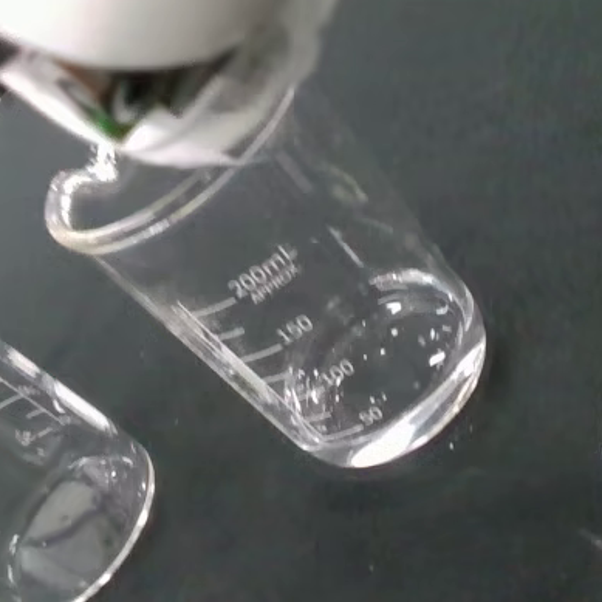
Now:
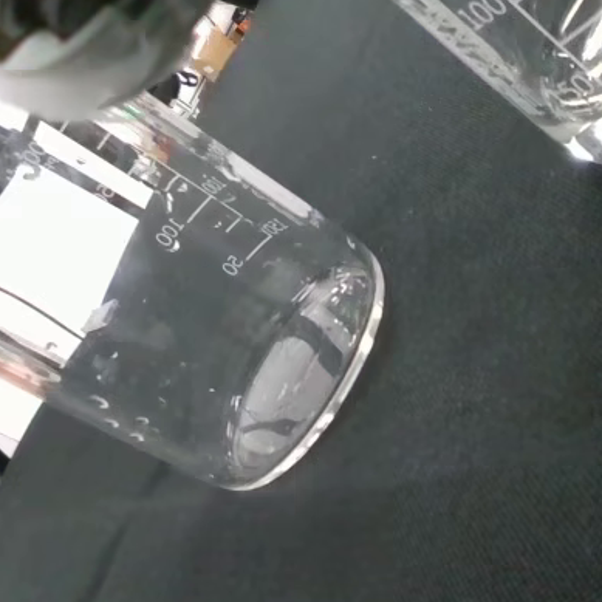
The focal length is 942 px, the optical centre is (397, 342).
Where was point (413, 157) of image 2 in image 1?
[180, 374]
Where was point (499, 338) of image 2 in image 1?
[242, 551]
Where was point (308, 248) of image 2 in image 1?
[108, 455]
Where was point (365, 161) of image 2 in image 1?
[135, 355]
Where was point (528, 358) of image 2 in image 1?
[261, 572]
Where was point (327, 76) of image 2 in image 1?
hidden
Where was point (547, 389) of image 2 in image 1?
[271, 597]
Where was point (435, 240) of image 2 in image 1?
[197, 456]
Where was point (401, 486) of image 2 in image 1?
out of view
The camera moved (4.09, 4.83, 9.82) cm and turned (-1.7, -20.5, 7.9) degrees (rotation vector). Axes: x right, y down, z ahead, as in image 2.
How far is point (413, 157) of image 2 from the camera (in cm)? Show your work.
In image 1: (180, 374)
Lens distortion: small
Corrected for the turn = (180, 374) rotated by (1.7, 20.5, -7.9) degrees = (525, 351)
Shift in y = 351 - 157 = 194 px
Pixels from centre = 351 - 342 = 9 px
Depth = (focal length · move down - pixels from centre · move ahead) / shift = (942 · 4.83 - 9 · 9.82) / 194 = (4549.86 - 88.38) / 194 = 4461.48 / 194 = 23.0 cm
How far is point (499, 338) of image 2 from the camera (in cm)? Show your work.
In image 1: (242, 551)
Lens distortion: small
Corrected for the turn = (242, 551) rotated by (1.7, 20.5, -7.9) degrees = (610, 520)
Shift in y = 520 - 338 = 182 px
Pixels from centre = 520 - 342 = 178 px
Depth = (focal length · move down - pixels from centre · move ahead) / shift = (942 · 4.83 - 178 · 9.82) / 182 = (4549.86 - 1747.96) / 182 = 2801.9 / 182 = 15.4 cm
